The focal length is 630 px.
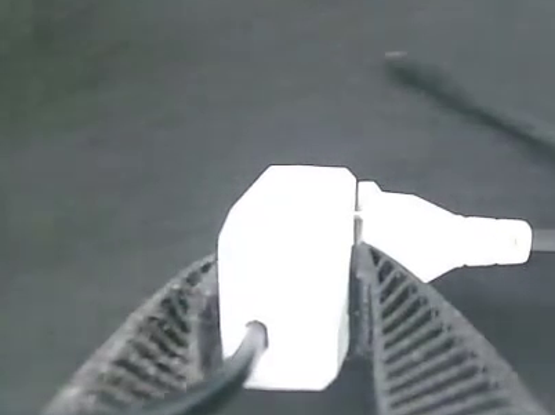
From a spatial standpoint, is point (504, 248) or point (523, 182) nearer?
point (504, 248)

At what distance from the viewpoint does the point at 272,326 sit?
11.7 cm

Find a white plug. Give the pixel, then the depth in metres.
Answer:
(438, 233), 0.139 metres

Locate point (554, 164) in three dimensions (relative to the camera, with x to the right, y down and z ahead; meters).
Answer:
(0.078, -0.012, 0.171)

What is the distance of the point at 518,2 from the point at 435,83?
3.4cm

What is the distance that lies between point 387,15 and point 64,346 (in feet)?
0.398

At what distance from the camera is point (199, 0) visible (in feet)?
0.554

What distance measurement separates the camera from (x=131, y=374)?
0.314 feet

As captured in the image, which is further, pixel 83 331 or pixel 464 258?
pixel 83 331

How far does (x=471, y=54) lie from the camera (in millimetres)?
171

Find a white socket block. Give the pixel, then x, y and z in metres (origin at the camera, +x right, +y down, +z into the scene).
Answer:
(287, 279), at (0.002, 0.013, 0.116)

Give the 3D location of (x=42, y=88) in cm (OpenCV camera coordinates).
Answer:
(-6.0, -3.1, 16.7)

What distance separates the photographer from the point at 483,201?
16.9cm

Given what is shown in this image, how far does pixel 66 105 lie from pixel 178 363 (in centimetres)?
9.3

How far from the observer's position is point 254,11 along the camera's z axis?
0.169 metres

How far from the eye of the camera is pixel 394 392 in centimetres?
9.1

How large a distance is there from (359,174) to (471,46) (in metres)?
0.049

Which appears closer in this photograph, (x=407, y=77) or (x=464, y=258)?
(x=464, y=258)

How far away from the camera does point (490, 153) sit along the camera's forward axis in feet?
0.558
